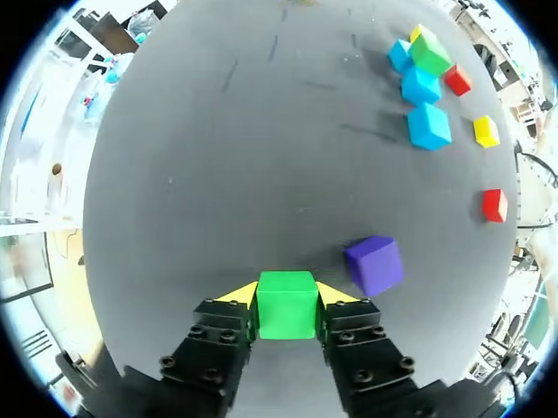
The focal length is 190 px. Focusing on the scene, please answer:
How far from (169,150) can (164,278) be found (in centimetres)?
11.2

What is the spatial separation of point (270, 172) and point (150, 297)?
6.46 inches

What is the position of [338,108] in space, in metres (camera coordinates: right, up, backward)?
(0.048, 0.083, -0.135)

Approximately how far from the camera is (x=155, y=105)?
0.141m

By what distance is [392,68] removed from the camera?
0.134 m

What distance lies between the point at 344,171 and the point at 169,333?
22.5 cm

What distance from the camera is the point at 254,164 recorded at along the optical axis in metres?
0.137

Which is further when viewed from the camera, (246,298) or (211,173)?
(211,173)

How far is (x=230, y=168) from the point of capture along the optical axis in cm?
13.7

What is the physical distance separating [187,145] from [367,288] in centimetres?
17.3

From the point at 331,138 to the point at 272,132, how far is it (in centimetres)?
4.5

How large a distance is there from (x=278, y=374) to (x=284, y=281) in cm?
13.0

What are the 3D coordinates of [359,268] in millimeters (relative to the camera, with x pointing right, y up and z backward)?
(50, -37, -107)

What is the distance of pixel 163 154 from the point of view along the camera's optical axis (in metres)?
0.139

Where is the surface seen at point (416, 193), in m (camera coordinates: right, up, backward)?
(0.119, 0.014, -0.133)

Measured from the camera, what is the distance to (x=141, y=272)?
0.139m

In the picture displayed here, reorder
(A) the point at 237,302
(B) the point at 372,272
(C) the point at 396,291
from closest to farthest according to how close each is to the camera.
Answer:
(A) the point at 237,302
(B) the point at 372,272
(C) the point at 396,291

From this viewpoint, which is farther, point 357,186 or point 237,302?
point 357,186

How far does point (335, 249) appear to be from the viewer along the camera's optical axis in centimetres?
13.5

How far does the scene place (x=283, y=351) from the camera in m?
0.135

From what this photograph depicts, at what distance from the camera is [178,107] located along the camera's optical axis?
5.50 inches

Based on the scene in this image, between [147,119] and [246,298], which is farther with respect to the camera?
[147,119]

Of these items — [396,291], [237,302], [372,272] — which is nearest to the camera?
[237,302]
